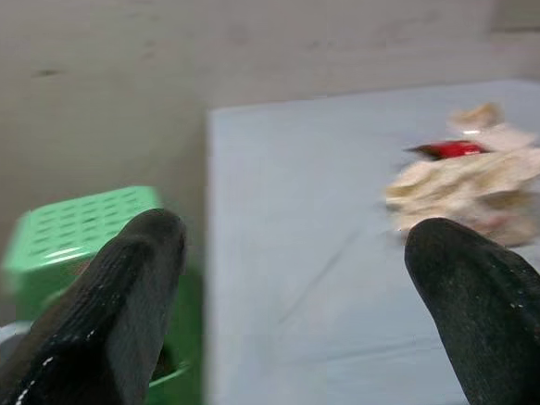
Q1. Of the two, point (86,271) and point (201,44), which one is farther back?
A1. point (201,44)

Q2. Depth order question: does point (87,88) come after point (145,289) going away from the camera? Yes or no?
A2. Yes.

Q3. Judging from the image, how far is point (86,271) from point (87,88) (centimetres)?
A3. 90.4

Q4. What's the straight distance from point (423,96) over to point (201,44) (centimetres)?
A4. 51.3

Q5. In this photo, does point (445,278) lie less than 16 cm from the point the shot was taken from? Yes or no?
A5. Yes.

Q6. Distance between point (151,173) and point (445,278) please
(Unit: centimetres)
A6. 91.1

